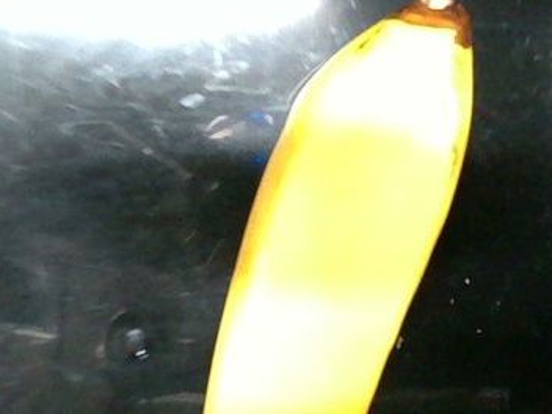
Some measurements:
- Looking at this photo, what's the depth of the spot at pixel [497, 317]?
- That's 170 mm.
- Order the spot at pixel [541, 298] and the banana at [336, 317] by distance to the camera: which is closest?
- The banana at [336, 317].
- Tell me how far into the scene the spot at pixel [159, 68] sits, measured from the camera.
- Around 157 mm.
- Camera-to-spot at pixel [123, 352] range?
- The depth is 173 mm.
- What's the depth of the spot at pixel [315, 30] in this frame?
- Depth: 156 mm.
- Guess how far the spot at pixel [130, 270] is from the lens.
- I'd estimate 168 mm.
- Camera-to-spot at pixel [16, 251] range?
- The spot at pixel [16, 251] sits about 167 mm away.
